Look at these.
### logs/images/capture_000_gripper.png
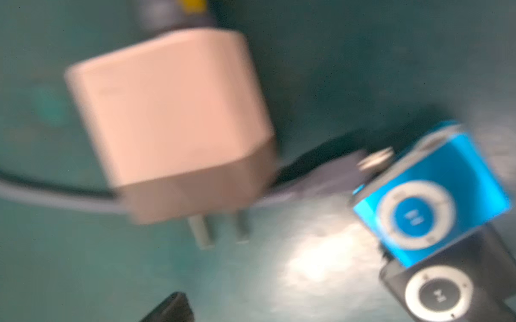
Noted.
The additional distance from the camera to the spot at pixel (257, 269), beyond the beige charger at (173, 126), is 42 millimetres.
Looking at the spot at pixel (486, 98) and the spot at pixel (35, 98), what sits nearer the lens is the spot at pixel (486, 98).
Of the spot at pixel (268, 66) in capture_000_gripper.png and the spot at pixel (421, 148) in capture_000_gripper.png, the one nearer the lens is the spot at pixel (421, 148) in capture_000_gripper.png.
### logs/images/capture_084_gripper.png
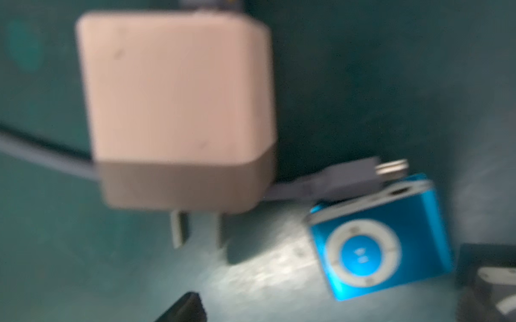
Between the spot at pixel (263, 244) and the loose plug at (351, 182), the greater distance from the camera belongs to the spot at pixel (263, 244).
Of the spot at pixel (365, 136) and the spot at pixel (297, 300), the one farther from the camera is the spot at pixel (297, 300).
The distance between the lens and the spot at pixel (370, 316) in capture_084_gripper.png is 105 millimetres.
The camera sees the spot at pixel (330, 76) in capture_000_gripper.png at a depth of 89 millimetres.
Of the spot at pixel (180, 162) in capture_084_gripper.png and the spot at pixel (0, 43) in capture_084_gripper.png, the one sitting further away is the spot at pixel (0, 43) in capture_084_gripper.png.
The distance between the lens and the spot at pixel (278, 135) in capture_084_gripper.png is 96 millimetres.
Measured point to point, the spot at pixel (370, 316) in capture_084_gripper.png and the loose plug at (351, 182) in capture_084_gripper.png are 55 millimetres apart.
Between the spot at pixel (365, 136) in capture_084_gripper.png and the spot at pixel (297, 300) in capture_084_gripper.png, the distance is 66 millimetres.
